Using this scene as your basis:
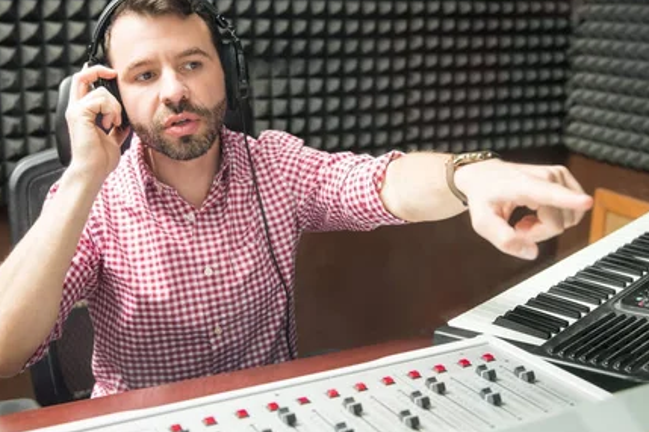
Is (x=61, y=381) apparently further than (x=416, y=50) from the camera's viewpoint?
No

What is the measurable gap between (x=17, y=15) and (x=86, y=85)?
82cm

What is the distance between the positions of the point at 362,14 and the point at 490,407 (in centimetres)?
161

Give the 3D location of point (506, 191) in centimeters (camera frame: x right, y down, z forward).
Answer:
(19, -3, 81)

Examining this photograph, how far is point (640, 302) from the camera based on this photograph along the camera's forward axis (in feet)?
3.63

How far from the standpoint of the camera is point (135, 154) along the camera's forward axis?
131cm

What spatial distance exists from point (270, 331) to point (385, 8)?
1.22 metres

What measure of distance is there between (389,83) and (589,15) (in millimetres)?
800

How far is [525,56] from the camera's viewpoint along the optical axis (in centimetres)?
255

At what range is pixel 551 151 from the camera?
273cm

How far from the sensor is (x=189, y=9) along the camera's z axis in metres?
1.27

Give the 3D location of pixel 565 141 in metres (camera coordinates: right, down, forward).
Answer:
(0.87, -0.27, 2.72)

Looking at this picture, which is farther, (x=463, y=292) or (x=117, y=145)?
(x=463, y=292)

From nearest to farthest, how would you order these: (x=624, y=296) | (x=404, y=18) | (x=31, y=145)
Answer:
(x=624, y=296)
(x=31, y=145)
(x=404, y=18)

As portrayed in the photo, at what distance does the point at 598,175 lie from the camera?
8.64ft

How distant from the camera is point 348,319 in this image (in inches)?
93.7

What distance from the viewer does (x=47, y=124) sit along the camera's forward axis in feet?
6.36

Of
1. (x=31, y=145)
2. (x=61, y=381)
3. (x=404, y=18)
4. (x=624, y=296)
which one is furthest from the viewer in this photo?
(x=404, y=18)

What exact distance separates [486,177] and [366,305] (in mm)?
1539

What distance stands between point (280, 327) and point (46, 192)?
0.48 meters

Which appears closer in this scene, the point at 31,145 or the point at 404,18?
the point at 31,145

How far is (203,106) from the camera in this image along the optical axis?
126 cm

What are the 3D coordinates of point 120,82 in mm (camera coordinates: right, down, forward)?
(-330, -217, 1242)
